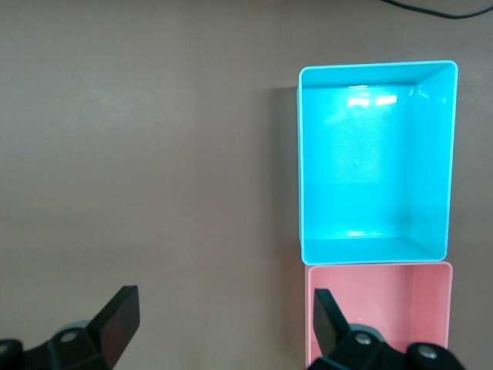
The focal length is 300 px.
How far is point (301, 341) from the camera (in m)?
0.622
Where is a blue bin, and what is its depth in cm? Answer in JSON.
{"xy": [375, 122], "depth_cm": 55.5}
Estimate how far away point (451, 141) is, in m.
0.457
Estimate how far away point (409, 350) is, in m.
0.098
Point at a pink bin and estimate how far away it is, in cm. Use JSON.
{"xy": [401, 300], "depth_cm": 60.0}
